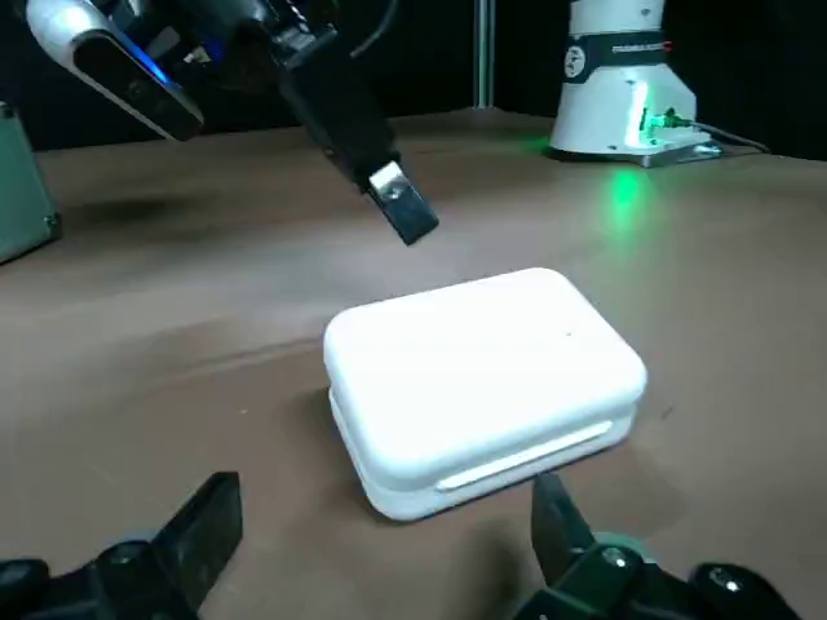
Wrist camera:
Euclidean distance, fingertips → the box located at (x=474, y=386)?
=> 4 cm.
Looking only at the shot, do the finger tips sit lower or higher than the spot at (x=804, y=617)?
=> Higher.
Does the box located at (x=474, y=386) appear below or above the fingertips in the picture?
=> Above.
